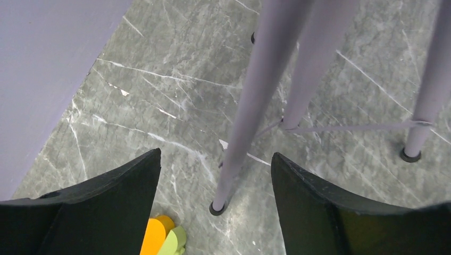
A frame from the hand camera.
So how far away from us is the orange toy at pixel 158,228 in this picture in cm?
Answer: 29 centimetres
